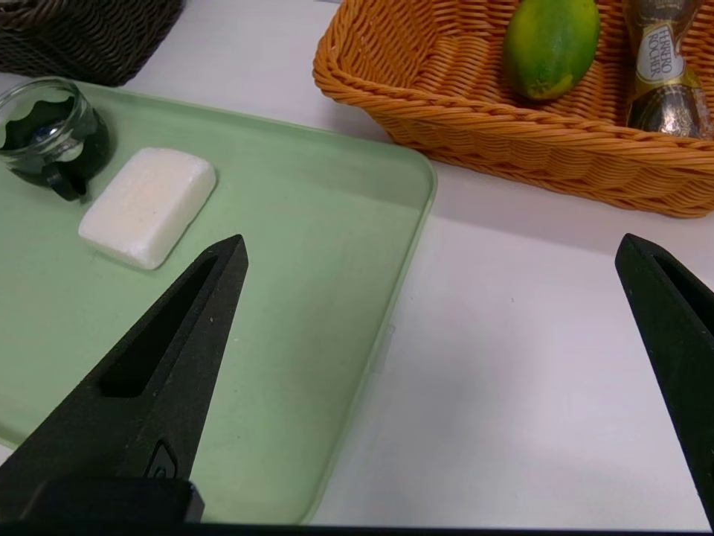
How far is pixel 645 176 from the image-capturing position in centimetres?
26.1

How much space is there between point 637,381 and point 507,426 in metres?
0.078

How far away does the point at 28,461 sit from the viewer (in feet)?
0.211

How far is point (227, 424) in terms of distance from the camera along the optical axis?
0.284m

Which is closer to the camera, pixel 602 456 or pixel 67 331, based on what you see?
pixel 602 456

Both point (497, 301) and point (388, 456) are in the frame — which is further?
point (497, 301)

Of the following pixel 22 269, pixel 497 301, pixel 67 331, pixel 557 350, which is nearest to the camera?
pixel 557 350

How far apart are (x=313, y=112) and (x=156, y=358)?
338mm

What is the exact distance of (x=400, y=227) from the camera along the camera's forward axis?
0.329 m

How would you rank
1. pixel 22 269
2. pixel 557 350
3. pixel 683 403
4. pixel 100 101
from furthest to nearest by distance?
pixel 100 101
pixel 22 269
pixel 557 350
pixel 683 403

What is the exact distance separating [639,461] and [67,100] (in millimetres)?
452

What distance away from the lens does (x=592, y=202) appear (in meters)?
0.318

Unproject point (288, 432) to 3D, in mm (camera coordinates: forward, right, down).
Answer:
(276, -39, 94)

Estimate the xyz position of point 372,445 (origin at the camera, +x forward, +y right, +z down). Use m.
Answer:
(0.267, 0.009, 0.098)

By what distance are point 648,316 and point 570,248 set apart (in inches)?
8.61

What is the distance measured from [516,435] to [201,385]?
0.696 feet

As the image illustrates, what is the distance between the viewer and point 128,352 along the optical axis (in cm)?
8.3

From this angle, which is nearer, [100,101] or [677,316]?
[677,316]

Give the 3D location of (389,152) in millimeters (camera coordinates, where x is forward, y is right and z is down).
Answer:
(352, 24, -84)

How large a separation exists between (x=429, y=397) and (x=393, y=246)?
0.336ft

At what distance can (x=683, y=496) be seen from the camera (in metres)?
0.229

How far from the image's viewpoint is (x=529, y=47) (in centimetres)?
30.7

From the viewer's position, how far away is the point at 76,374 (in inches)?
12.40
